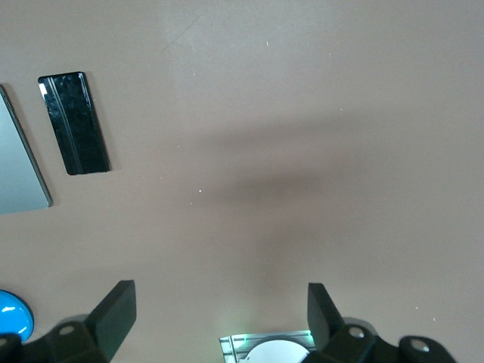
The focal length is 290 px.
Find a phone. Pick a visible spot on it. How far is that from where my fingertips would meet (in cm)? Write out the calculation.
Where the fingertips would meet: pixel (224, 289), depth: about 16.4 cm
Phone: pixel (64, 91), depth: about 44.1 cm
Forward = object depth - fingertip depth = 44.1 - 16.4 = 27.7 cm
Right of the fingertips: about -26.2 cm
Down from the fingertips: about -19.9 cm
Straight-line distance = sqrt(forward^2 + right^2 + down^2) = sqrt(27.7^2 + (-26.2)^2 + (-19.9)^2) = 43.0 cm
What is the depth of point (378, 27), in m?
0.40
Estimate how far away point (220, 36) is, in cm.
41.1
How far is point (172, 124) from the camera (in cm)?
45.9
